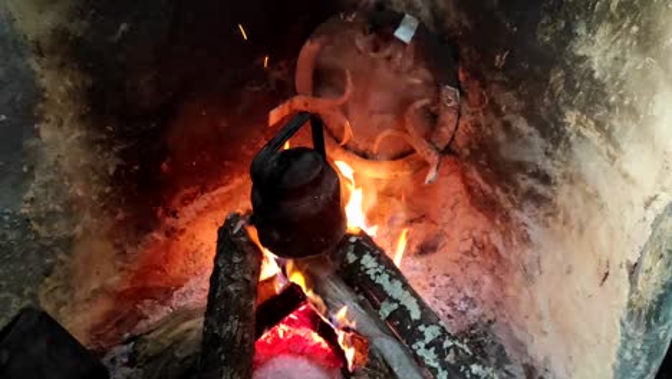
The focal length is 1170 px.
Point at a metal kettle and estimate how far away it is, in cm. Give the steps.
Pixel: (296, 194)
Endpoints: (292, 118), (300, 257)
Size in the image = sqrt((300 - 292)^2 + (257 - 118)^2) = 139 px
True size: about 23.0 cm
Depth = focal length * true size / size in the image = 1170 * 23.0 / 139 = 193.6 cm
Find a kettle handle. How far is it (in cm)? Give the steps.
Pixel: (283, 138)
Endpoints: (250, 168), (320, 121)
Size in the image = sqrt((320 - 250)^2 + (168 - 121)^2) = 84 px
True size: about 13.9 cm
Depth = focal length * true size / size in the image = 1170 * 13.9 / 84 = 193.6 cm
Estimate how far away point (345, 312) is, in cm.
202.7
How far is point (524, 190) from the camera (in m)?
2.054
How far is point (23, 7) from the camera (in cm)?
187.5
